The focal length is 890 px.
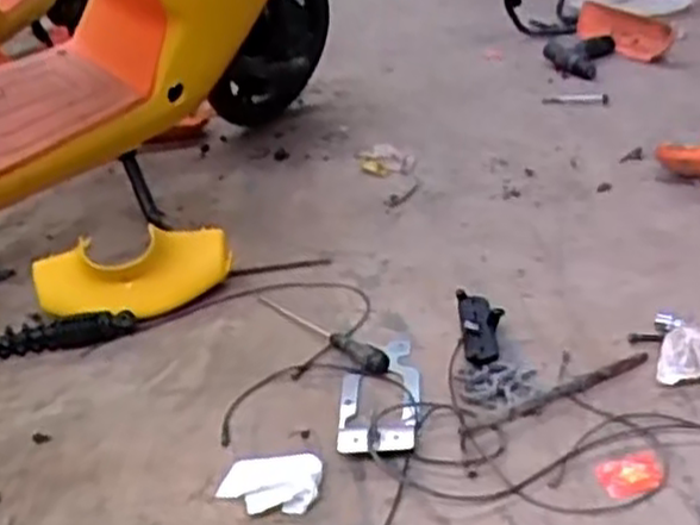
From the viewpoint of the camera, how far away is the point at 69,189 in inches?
74.57

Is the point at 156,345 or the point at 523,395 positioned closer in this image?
the point at 523,395

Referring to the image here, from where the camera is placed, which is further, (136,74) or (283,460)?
(136,74)

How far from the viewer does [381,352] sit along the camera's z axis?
1181 mm

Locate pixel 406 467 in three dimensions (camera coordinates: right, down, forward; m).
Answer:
(0.065, 0.233, 1.011)

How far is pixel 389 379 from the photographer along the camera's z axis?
1170 mm

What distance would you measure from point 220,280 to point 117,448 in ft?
1.209

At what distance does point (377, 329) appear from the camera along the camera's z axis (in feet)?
4.189

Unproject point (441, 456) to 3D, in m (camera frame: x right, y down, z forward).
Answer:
(0.106, 0.226, 1.032)

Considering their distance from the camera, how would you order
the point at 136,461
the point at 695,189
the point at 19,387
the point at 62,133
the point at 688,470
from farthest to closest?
the point at 695,189 > the point at 62,133 > the point at 19,387 > the point at 136,461 > the point at 688,470

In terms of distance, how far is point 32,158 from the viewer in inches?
56.34

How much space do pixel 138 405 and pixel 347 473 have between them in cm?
33.6

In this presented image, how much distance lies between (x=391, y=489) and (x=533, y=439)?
18.8cm

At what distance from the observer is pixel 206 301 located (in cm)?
139.6

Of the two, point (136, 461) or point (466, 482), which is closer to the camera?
point (466, 482)

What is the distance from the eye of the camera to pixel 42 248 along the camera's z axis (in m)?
1.637

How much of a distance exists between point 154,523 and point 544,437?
0.459 m

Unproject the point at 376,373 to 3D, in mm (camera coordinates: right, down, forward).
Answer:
(36, 148, 1187)

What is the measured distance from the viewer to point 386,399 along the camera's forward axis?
1.137 metres

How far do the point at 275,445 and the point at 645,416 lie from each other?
44.6cm

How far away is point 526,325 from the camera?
1.259m

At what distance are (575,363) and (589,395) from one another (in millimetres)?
76

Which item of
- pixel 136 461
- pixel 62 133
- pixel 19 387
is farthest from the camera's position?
pixel 62 133
